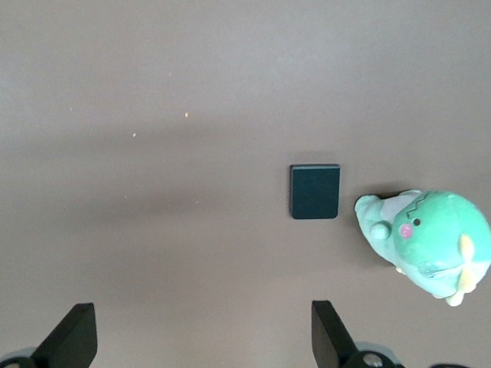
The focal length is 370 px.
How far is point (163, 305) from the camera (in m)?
0.611
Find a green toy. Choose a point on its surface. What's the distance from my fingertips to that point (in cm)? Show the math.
Where the fingertips would meet: pixel (204, 308), depth ≈ 16.4 cm
Green toy: pixel (431, 234), depth ≈ 40.2 cm
Forward = object depth − fingertip depth = 40.2 − 16.4 = 23.8 cm
Right of the fingertips ≈ 23.5 cm
Down from the fingertips ≈ 0.6 cm
Total distance = √(forward² + right² + down²) = √(23.8² + 23.5² + 0.6²) = 33.5 cm
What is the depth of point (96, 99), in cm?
52.9
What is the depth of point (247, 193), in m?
0.563
